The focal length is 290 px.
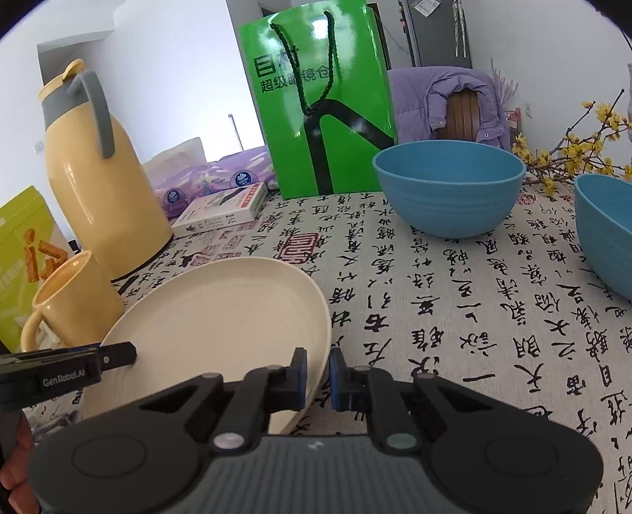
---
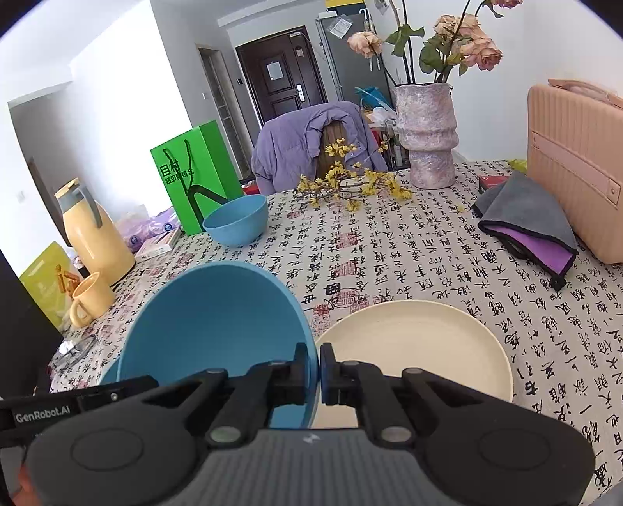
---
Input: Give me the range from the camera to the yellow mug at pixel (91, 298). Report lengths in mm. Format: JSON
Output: {"estimate_mm": 514}
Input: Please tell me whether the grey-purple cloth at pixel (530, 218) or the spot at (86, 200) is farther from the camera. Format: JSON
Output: {"estimate": "spot at (86, 200)"}
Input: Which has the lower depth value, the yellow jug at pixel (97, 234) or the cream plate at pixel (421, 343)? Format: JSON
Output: {"estimate": "cream plate"}
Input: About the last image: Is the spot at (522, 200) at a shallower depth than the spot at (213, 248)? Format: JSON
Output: {"estimate": true}
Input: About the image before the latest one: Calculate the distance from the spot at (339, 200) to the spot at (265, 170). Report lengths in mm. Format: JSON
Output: {"estimate_mm": 139}
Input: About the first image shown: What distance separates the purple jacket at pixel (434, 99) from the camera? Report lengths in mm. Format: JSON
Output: {"estimate_mm": 753}
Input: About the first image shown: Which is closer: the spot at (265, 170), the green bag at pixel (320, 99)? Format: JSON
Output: {"estimate": "green bag at pixel (320, 99)"}
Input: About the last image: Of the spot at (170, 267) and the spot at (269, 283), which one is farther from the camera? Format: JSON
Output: {"estimate": "spot at (170, 267)"}
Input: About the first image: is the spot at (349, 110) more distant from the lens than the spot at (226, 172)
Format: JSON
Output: {"estimate": false}
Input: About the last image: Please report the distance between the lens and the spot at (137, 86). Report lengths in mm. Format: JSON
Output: {"estimate_mm": 2213}
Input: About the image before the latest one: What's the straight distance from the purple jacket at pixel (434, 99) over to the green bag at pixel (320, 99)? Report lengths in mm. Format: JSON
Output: {"estimate_mm": 716}
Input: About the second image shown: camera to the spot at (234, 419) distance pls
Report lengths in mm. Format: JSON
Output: {"estimate_mm": 58}
